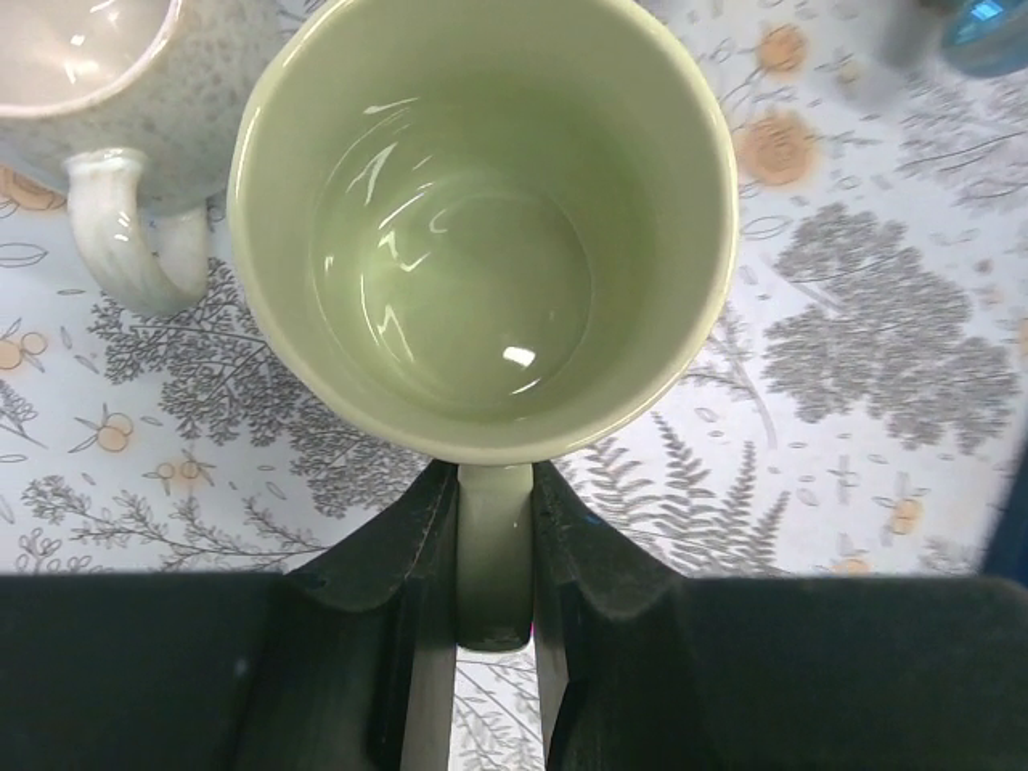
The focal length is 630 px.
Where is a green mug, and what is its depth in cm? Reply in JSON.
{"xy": [484, 216], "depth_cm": 17.1}
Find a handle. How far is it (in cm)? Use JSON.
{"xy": [151, 288], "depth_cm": 16.6}
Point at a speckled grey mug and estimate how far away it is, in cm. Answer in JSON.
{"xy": [122, 92], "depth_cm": 14.6}
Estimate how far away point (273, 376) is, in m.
0.240
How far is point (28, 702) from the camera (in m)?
0.030
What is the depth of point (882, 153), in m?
0.257
